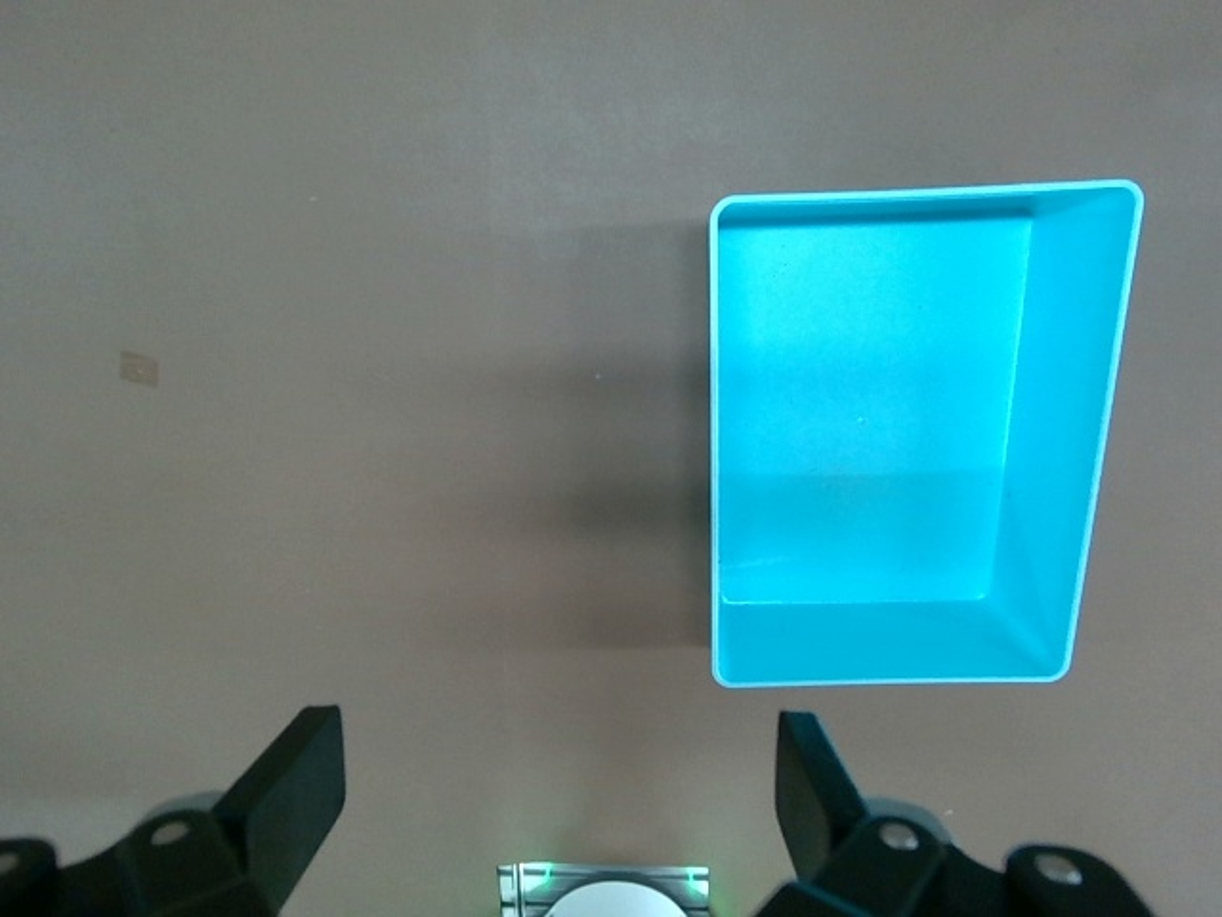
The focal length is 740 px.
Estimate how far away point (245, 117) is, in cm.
51.1
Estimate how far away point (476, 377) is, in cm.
55.7
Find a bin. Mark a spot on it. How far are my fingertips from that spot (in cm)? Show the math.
Where the fingertips would meet: at (567, 730), depth ≈ 16.4 cm
Bin: at (907, 440), depth ≈ 55.4 cm
Forward = object depth - fingertip depth = 55.4 - 16.4 = 39.0 cm
Right of the fingertips ≈ 23.1 cm
Down from the fingertips ≈ -7.6 cm
Straight-line distance = sqrt(forward^2 + right^2 + down^2) = sqrt(39.0^2 + 23.1^2 + (-7.6)^2) = 46.0 cm
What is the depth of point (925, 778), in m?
0.641
